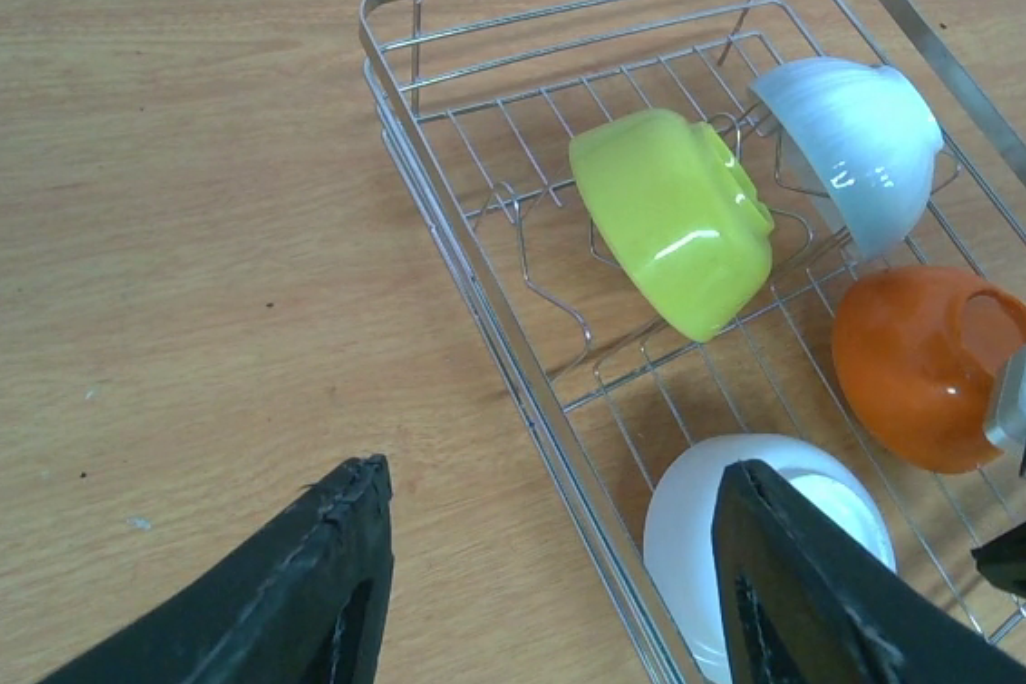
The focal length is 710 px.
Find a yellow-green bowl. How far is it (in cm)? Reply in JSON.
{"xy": [680, 222], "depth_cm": 28.5}
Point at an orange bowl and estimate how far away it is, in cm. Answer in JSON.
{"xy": [918, 363], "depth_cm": 35.0}
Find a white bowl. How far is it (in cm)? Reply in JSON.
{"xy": [861, 144], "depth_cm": 33.5}
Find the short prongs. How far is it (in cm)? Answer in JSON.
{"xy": [526, 253], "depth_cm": 39.5}
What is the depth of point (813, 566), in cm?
6.5
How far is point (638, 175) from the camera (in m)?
0.290
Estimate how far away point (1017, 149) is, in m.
0.396
